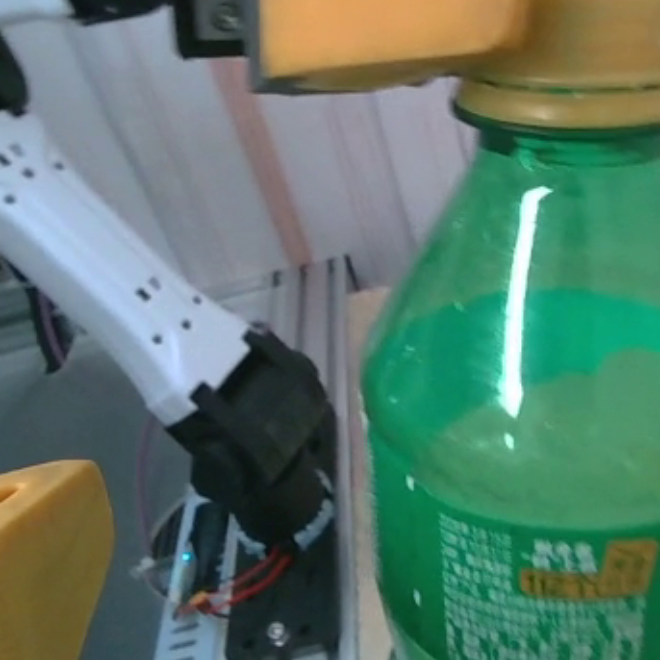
Which direction along each gripper axis, and how far, to get the fingertips on the green plastic bottle located at (570, 480)? Measure in cm.

1.6 cm right; 0.2 cm up; 0.1 cm forward.

